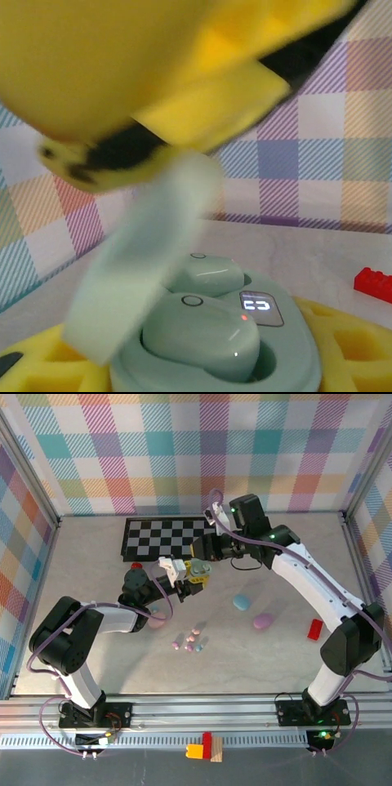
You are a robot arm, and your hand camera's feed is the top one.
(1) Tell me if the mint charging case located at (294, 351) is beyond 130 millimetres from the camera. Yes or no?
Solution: No.
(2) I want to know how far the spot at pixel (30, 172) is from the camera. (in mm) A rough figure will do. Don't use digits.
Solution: Five hundred fifty-two millimetres.
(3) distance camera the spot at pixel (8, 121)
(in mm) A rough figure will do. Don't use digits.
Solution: Five hundred fourteen millimetres.
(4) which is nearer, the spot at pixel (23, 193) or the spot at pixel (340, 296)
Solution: The spot at pixel (340, 296).
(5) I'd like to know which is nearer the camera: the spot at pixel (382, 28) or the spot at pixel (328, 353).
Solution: The spot at pixel (328, 353).
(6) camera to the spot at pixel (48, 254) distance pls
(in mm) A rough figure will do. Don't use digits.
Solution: Five hundred eighty-seven millimetres.
